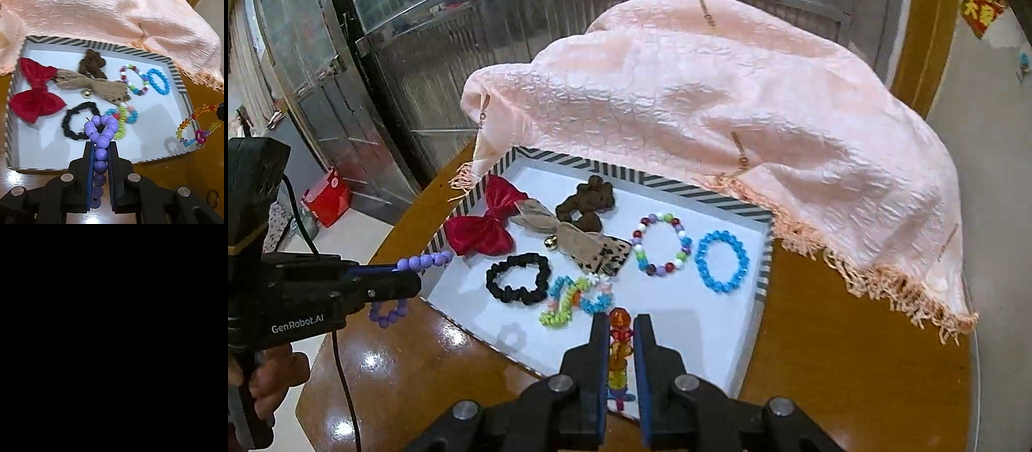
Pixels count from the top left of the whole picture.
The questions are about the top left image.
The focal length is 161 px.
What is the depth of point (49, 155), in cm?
20.7
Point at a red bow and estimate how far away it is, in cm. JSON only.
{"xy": [36, 93], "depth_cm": 22.0}
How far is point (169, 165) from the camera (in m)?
0.258
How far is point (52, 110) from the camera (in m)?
0.227
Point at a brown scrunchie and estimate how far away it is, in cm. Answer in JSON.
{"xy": [92, 63], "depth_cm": 28.4}
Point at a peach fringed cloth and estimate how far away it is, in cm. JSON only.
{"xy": [91, 8], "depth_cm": 28.2}
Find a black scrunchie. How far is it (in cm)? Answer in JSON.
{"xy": [75, 124], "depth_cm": 24.2}
